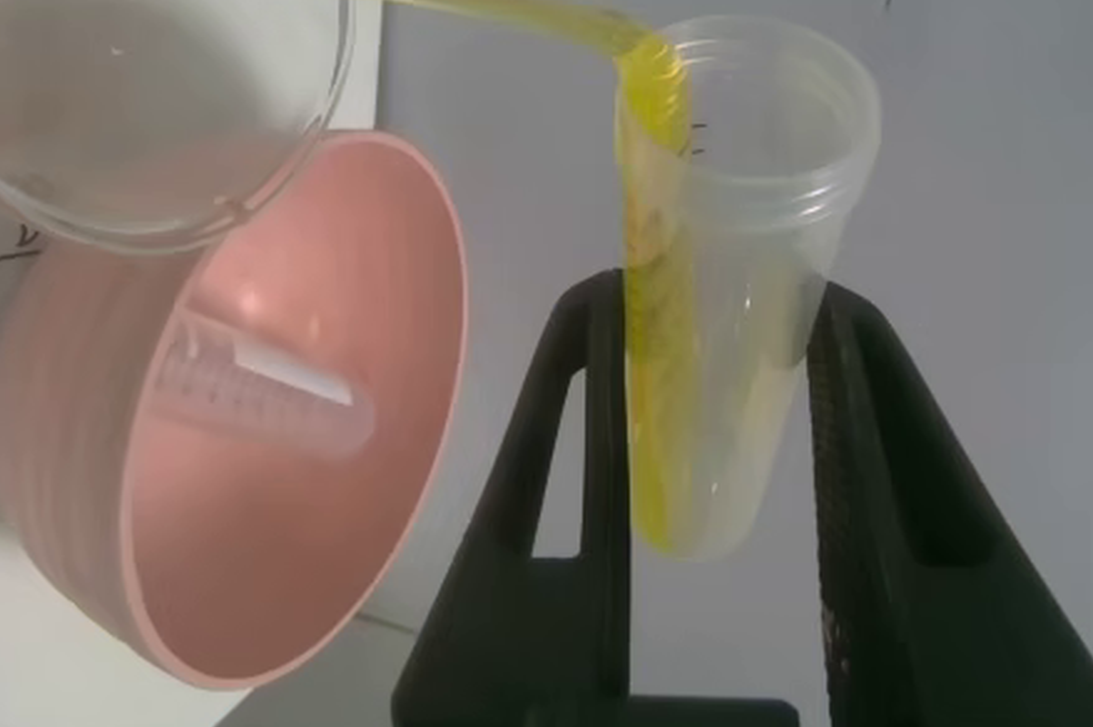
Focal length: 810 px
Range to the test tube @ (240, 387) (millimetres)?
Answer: Approximately 220mm.
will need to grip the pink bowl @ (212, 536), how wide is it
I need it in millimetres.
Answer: Approximately 144mm.
